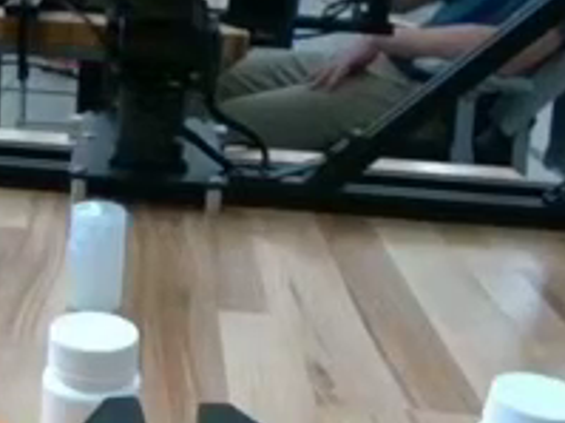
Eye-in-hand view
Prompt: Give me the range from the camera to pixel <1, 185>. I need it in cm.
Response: 68.0 centimetres

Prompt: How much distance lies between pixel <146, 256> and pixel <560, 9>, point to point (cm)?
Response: 33.2 centimetres

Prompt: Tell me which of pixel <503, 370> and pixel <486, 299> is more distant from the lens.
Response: Pixel <486, 299>

